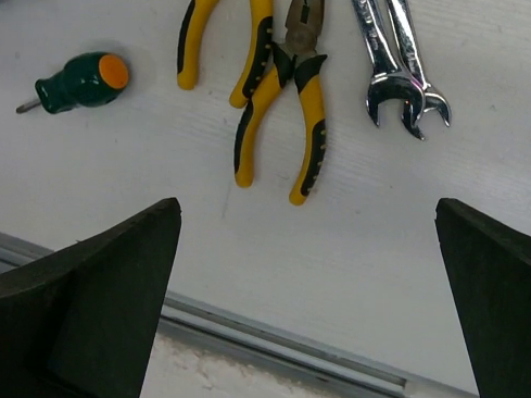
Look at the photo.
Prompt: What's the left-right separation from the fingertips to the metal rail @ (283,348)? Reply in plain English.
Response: It's 19 mm to the left.

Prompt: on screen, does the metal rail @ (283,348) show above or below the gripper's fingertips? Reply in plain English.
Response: In the picture, the metal rail @ (283,348) is below the gripper's fingertips.

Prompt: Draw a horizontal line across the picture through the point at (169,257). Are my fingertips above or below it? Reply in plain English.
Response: The fingertips appear above the point at (169,257) in the picture.

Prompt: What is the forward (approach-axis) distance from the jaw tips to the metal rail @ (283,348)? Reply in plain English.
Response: The metal rail @ (283,348) is 18 mm ahead.

